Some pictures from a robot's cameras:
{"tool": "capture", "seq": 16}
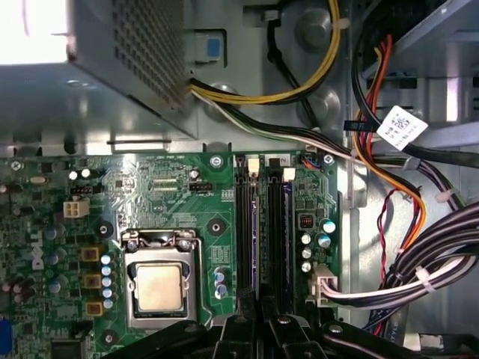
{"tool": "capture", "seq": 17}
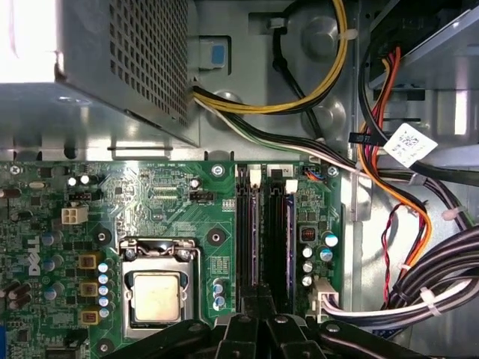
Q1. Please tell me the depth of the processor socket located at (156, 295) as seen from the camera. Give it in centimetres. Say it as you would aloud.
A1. nineteen centimetres

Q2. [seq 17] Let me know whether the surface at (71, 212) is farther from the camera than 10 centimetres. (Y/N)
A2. Y

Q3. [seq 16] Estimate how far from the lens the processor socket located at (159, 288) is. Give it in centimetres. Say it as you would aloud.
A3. nineteen centimetres

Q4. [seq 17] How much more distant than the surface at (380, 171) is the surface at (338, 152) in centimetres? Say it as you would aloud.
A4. three centimetres

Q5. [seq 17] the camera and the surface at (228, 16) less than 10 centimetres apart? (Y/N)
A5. N

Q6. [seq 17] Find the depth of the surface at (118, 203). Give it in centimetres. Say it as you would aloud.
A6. nineteen centimetres

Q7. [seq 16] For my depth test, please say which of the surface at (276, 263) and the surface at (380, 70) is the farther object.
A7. the surface at (276, 263)

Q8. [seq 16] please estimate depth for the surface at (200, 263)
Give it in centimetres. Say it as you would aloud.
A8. nineteen centimetres

